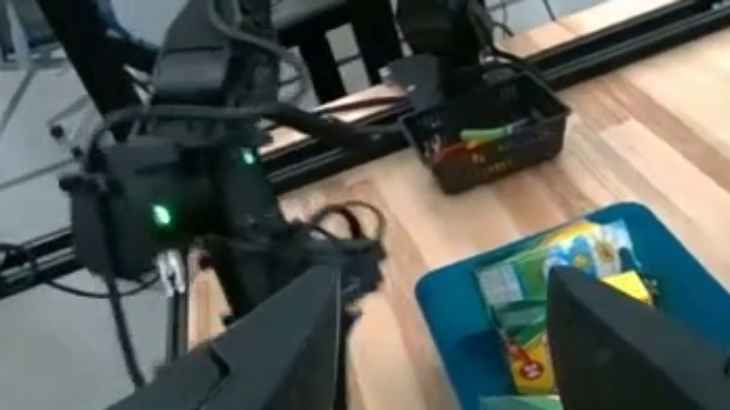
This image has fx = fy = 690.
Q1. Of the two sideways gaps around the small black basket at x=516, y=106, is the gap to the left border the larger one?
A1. yes

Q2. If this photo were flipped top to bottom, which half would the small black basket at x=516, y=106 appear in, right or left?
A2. right

